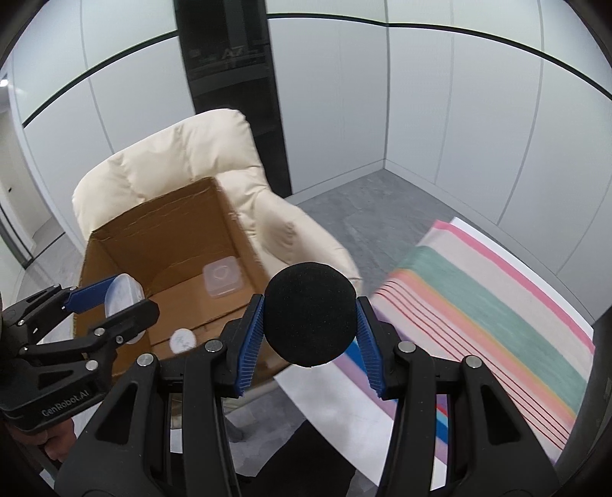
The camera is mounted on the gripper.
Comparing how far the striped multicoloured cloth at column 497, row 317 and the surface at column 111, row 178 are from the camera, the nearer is the striped multicoloured cloth at column 497, row 317.
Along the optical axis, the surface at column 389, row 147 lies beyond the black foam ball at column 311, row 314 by 133.3 cm.
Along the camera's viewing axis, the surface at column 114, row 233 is 33.2 cm out.
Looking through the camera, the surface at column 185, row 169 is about 51.2 cm away.
